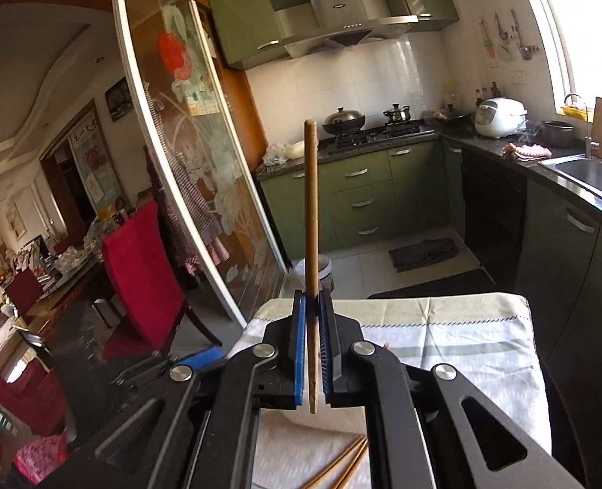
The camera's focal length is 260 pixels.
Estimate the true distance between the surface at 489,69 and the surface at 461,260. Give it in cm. Approx. 137.3 centimeters.
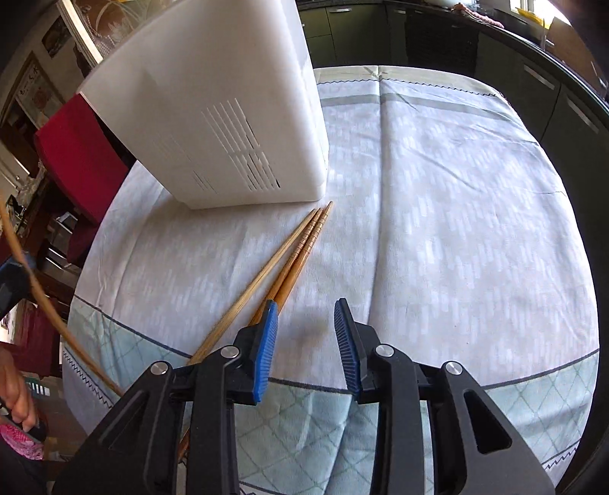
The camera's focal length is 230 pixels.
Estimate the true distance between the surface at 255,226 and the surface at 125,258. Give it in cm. Approx. 16.4 centimeters.
